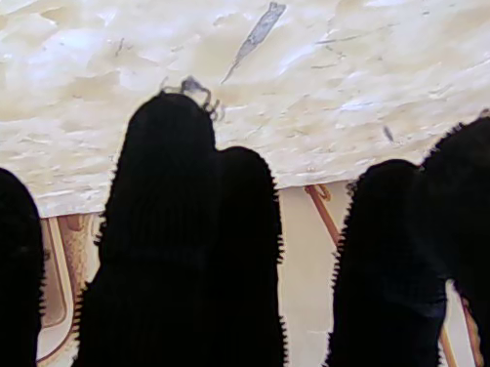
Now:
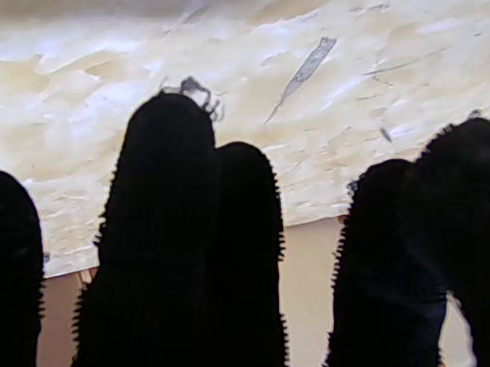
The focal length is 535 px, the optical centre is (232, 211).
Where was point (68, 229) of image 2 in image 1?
[35, 173]
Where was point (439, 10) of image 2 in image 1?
out of view
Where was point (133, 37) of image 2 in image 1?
out of view
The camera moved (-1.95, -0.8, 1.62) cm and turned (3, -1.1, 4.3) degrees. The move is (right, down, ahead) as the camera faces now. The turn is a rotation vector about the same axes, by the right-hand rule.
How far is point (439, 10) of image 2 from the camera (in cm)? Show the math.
Same point in image 1: out of view, so can't triangulate
Depth by eye ≈ 20.3 cm
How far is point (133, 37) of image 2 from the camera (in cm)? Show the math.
Same point in image 1: out of view, so can't triangulate
Depth by eye ≈ 16.6 cm
